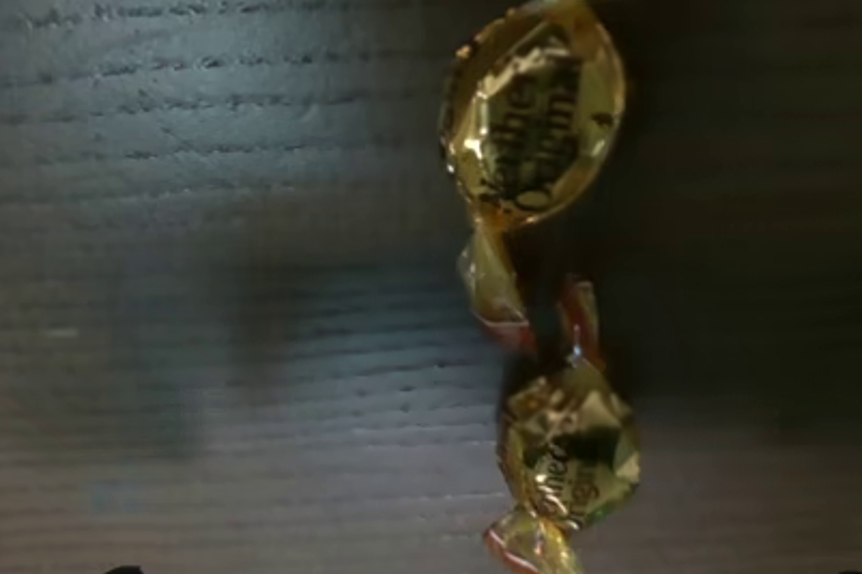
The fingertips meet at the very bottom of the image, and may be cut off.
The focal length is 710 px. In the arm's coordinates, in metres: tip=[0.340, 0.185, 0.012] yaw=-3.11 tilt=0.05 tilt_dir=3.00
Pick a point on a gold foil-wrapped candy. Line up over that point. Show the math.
Gold foil-wrapped candy: pixel (568, 441)
Going straight down, the gripper lands at: (491, 456)
Offset right in the picture: about 0.011 m
Offset up in the picture: about 0.014 m
Picture right, in the arm's axes = (cos(yaw), sin(yaw)) = (cos(-3.11), sin(-3.11)) = (-1.000, -0.032)
Picture up, in the arm's axes = (-sin(yaw), cos(yaw)) = (0.032, -1.000)
Move = offset right * picture right + offset up * picture up = 0.011 * (-1.000, -0.032) + 0.014 * (0.032, -1.000) = (-0.011, -0.014) m
Target = tip + move = (0.340, 0.185) + (-0.011, -0.014) = (0.329, 0.171) m
Length of the move = sqrt((-0.011)^2 + (-0.014)^2) = 0.018 m
Lined up before moving (within 0.02 m)? 0.018 < 0.02, so yes
